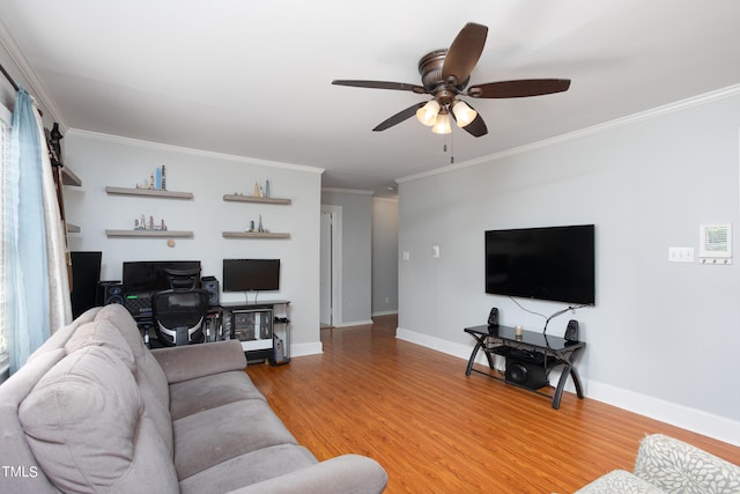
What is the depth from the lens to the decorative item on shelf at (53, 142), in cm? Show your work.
Edges: (53, 122), (61, 167)
True span across the view ≈ 33.6 cm
Apparent span = sqrt((61 - 53)^2 + (167 - 122)^2) = 46 px
Focal length ≈ 370 px
Depth = focal length * true span / apparent span = 370 * 33.6 / 46 = 270.3 cm
